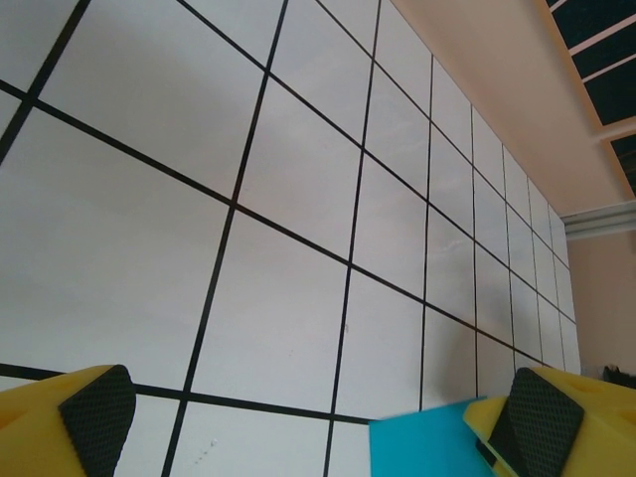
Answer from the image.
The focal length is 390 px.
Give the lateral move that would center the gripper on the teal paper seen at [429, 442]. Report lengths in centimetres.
right 8.7
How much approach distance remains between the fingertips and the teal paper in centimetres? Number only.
13.5
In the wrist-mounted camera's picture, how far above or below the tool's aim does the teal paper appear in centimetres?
down 20.5
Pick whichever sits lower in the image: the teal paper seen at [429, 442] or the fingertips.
the teal paper seen at [429, 442]
